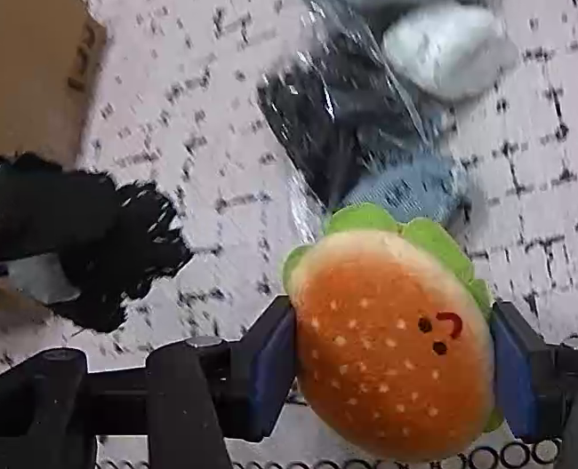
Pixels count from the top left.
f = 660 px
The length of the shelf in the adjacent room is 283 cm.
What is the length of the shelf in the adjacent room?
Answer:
The shelf in the adjacent room is 283 cm long.
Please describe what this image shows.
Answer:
A robotic gripper holds a plush hamburger with a smiling face above a pale surface with dark markings, with a black fuzzy item, a cardboard box and items in clear plastic nearby.
Please identify which of the spot at [366, 23] and the spot at [87, 226] is nearest the camera.
Answer:
The spot at [87, 226]
The plush hamburger located at [393, 350] closer than 30 cm to the lens? Reply YES or NO.
Answer:
YES
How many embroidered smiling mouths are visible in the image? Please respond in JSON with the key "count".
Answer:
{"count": 1}
How far from the camera would you say the spot at [6, 172] is?
Answer:
15.3 cm
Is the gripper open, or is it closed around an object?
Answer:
Closed around an object
Which one is deeper in the image, the spot at [260, 94] or the spot at [34, 184]?
Answer:
The spot at [260, 94]
